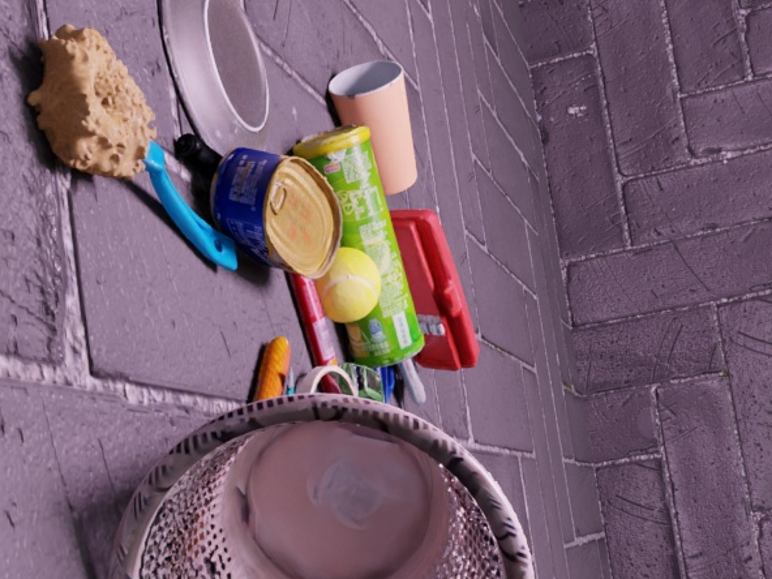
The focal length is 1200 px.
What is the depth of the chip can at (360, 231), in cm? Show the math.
Opposite edges: (326, 131), (396, 364)
Physical span across the view ≈ 22.5 cm
Span in the image = √((396 − 326)² + (364 − 131)²) = 243 px
Depth = focal length × physical span / span in the image = 1200 × 22.5 / 243 = 111.1 cm
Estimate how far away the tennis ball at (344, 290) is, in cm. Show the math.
Opposite edges: (346, 246), (346, 324)
Physical span across the view ≈ 6.8 cm
Span in the image = 324 − 246 = 78 px
Depth = focal length × physical span / span in the image = 1200 × 6.8 / 78 = 104.6 cm
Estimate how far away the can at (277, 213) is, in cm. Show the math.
Opposite edges: (277, 154), (277, 268)
Physical span across the view ≈ 8.7 cm
Span in the image = 268 − 154 = 114 px
Depth = focal length × physical span / span in the image = 1200 × 8.7 / 114 = 91.6 cm
